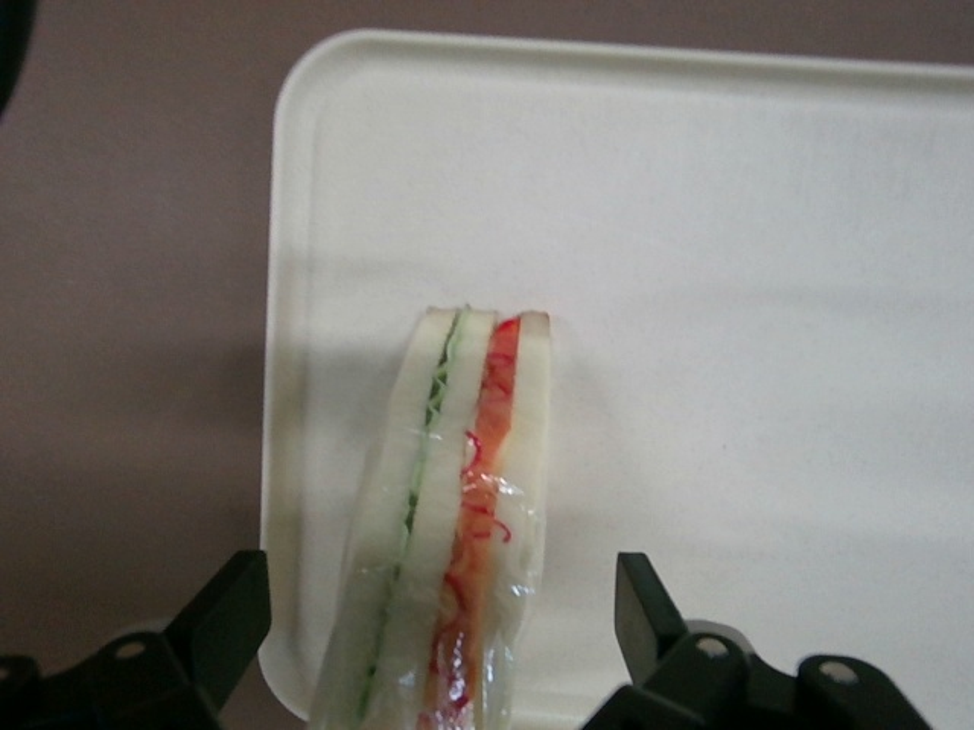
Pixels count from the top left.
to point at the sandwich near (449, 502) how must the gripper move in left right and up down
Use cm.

0.0 centimeters right and 1.3 centimeters up

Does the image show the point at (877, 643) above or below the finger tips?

below

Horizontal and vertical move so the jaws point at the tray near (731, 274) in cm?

10.1 centimeters right and 7.9 centimeters up

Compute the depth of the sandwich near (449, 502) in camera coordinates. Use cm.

17.2 centimeters

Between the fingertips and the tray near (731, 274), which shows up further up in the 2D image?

the tray near (731, 274)

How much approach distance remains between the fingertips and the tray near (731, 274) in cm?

6.8 centimeters

